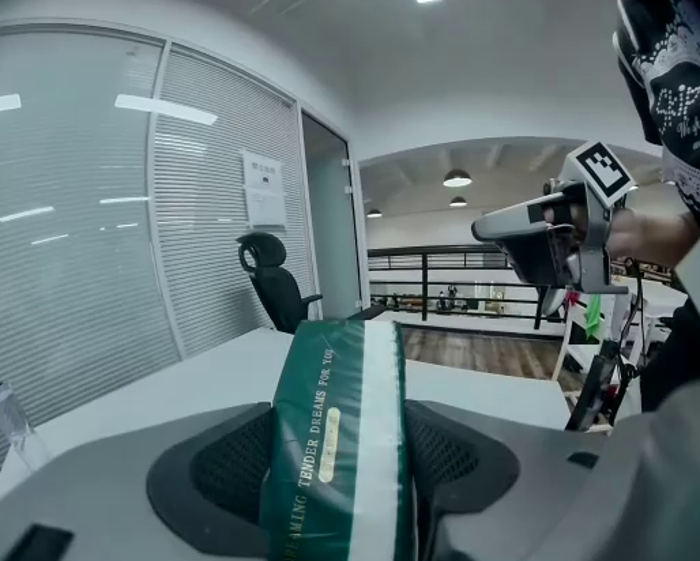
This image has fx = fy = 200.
Question: Give the depth of the surface at (411, 234) relative to the camera.
1. 2194 mm
2. 4738 mm
Answer: 2

Question: Is it the surface at (199, 396) or the surface at (495, 240) that's closer to the camera?
1. the surface at (495, 240)
2. the surface at (199, 396)
Answer: 1

Question: Given 700 mm, is the surface at (217, 373) nearer the camera than that?
1. Yes
2. No
Answer: 1

Question: The surface at (496, 166) vs the surface at (330, 120): is the first one nearer the camera?
1. No
2. Yes
Answer: 1

Question: distance camera the surface at (196, 209)
1. 843 mm
2. 472 mm
3. 1504 mm
Answer: 1

